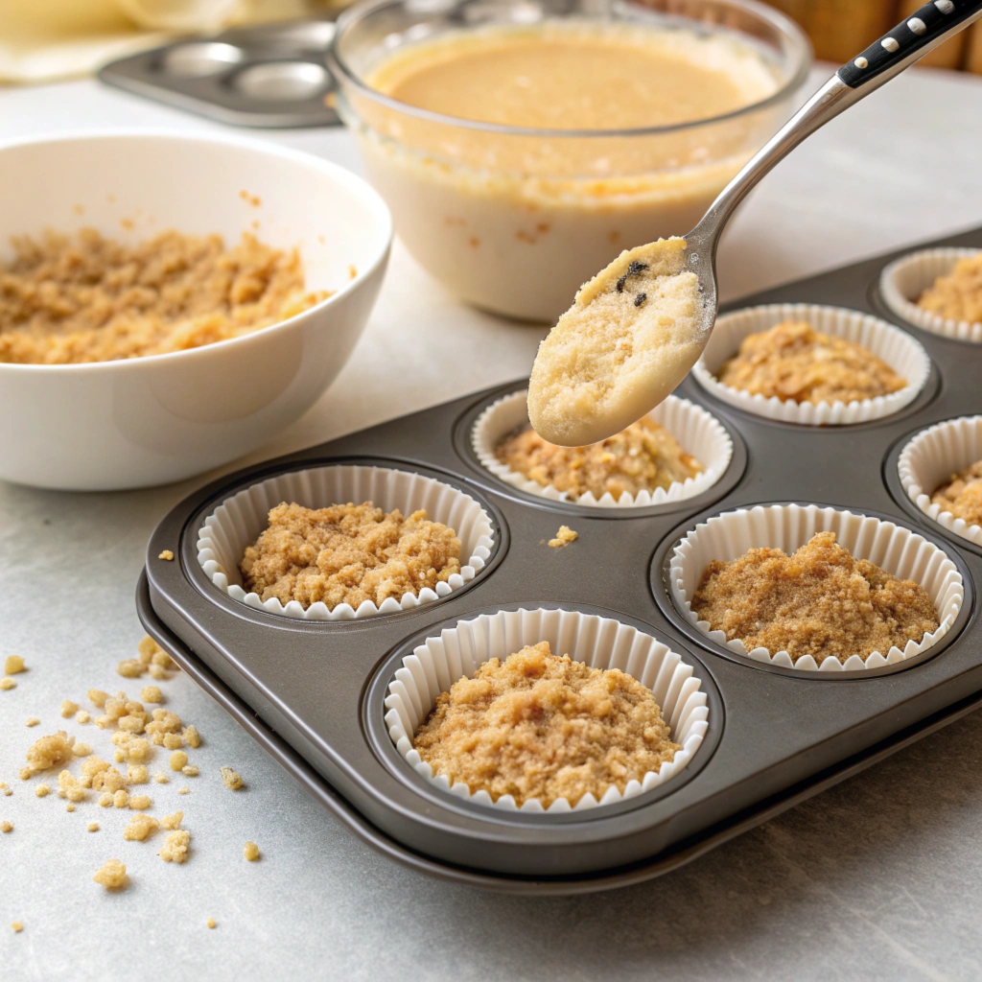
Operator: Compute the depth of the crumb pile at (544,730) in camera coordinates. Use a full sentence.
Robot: The image puts the crumb pile at (544,730) at a depth of 15.0 in.
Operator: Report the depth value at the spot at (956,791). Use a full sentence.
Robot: Along the camera's viewing axis, the spot at (956,791) is 15.8 in out.
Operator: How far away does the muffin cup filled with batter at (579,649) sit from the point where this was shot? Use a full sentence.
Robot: The camera sees the muffin cup filled with batter at (579,649) at a depth of 16.4 in.
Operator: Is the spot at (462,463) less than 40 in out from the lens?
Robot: yes
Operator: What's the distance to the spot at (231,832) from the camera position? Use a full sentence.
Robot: In this image, the depth of the spot at (231,832) is roughly 15.3 in.
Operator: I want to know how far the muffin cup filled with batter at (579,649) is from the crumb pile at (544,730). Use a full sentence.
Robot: The muffin cup filled with batter at (579,649) and the crumb pile at (544,730) sit about 1.5 in from each other.
